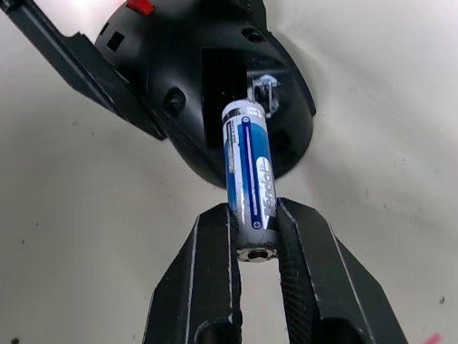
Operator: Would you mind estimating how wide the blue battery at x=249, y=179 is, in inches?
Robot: 0.5 inches
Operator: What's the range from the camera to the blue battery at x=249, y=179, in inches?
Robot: 3.8 inches
